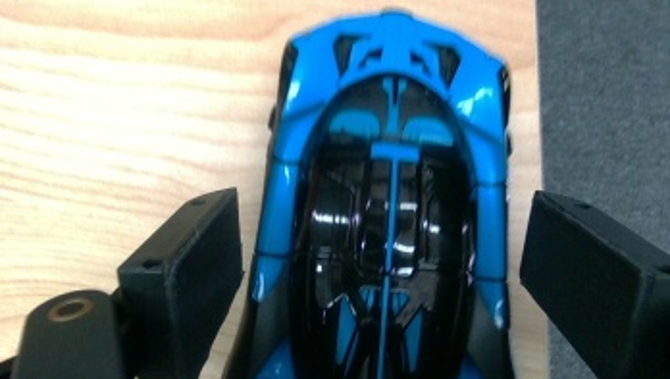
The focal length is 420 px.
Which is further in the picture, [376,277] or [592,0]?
[592,0]

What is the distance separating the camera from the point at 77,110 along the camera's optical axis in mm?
142

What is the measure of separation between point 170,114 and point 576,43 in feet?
3.342

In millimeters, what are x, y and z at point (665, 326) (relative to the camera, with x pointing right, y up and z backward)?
(51, -21, -63)

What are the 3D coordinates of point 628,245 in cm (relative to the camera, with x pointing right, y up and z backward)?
(5.0, -0.9, -7.0)

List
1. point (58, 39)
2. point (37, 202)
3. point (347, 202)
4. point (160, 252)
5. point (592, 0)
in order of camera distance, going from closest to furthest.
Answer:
point (160, 252) → point (347, 202) → point (37, 202) → point (58, 39) → point (592, 0)

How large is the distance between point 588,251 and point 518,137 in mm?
75

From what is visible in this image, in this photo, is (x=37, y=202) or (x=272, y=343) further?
(x=37, y=202)

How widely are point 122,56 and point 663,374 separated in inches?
6.79

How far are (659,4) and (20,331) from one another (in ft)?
4.193

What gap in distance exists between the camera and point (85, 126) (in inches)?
5.53

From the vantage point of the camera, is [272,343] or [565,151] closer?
[272,343]

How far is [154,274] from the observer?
0.063 meters

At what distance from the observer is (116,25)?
0.156 meters

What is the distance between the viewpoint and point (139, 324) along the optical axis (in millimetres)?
65

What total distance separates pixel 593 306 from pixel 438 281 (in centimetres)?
2.8

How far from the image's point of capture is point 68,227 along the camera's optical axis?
0.419 feet

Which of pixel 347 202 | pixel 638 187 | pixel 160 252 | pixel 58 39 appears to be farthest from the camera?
pixel 638 187

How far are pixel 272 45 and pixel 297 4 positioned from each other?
0.021 meters

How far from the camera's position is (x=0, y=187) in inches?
5.20

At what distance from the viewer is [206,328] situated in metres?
0.076

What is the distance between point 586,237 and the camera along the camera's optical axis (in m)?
0.075

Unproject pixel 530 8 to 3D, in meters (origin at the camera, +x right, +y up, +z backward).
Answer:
(0.076, 0.070, -0.161)
